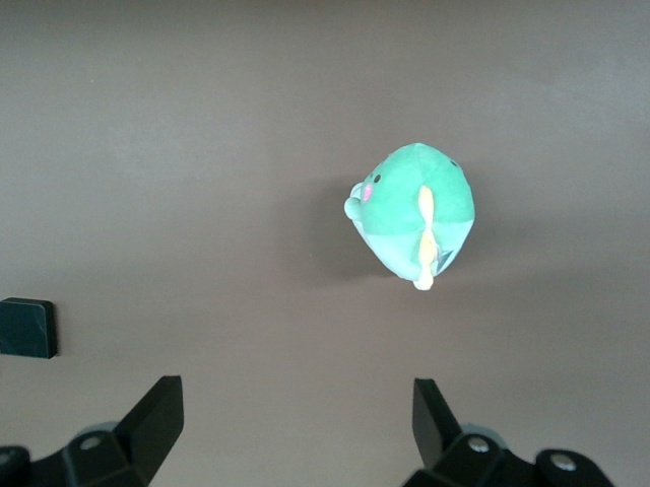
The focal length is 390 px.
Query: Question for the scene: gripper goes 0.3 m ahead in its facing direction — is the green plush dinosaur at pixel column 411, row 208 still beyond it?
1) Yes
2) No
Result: 2)
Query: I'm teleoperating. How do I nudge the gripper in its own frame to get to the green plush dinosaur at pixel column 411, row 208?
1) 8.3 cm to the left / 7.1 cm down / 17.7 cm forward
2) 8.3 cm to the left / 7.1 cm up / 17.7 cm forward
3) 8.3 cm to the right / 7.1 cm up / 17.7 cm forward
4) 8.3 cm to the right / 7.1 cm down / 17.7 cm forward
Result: 3)
